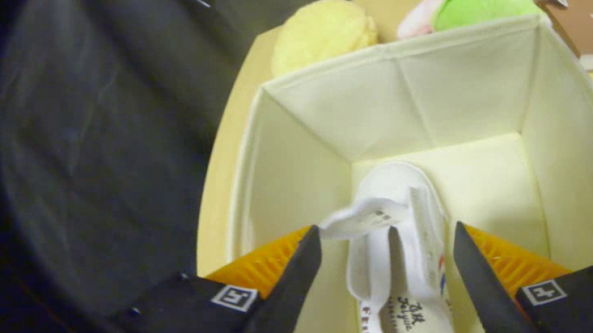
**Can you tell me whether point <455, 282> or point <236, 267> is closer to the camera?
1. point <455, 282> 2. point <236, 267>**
2. point <236, 267>

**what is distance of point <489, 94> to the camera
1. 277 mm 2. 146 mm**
2. 146 mm

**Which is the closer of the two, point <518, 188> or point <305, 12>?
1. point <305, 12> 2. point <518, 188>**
2. point <518, 188>

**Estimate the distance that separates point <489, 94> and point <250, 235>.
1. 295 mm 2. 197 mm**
2. 197 mm

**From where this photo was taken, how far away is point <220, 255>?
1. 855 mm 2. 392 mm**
2. 392 mm

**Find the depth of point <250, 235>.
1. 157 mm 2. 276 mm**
1. 157 mm

